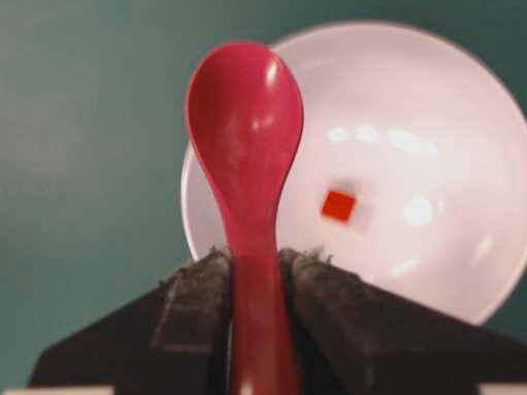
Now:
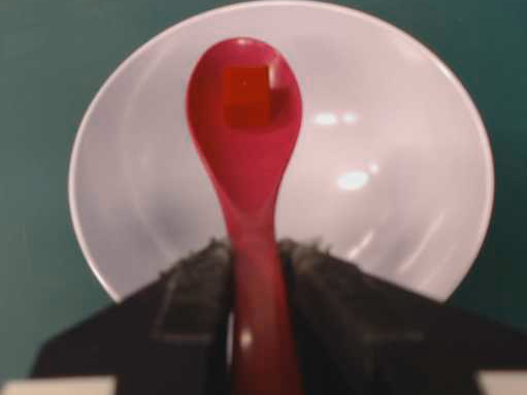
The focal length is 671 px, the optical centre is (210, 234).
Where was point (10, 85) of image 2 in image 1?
[130, 27]
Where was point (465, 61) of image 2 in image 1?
out of view
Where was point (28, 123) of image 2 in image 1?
[145, 69]
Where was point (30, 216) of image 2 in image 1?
[146, 161]
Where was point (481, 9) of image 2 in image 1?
out of view
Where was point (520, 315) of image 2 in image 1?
out of view
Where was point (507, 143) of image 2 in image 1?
out of view
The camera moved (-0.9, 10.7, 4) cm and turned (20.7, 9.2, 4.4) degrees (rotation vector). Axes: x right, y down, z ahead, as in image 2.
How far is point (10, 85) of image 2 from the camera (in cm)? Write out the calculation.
Same point in image 1: (130, 27)
Lens distortion: small
With the camera's turn undone = (130, 27) rotated by (-20.7, -9.2, -4.4) degrees = (16, 284)
Parallax in y = 284 − 85 = 199 px
Pixels from centre = 284 − 234 = 50 px
Depth = (focal length × move down − pixels from centre × move ahead) ÷ parallax = (671 × 10.7 − 50 × 4) ÷ 199 = (7179.7 − 200) ÷ 199 = 6979.7 ÷ 199 = 35.1 cm
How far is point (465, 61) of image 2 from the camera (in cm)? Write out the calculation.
Same point in image 1: out of view, so can't triangulate
Depth by eye ≈ 33.1 cm
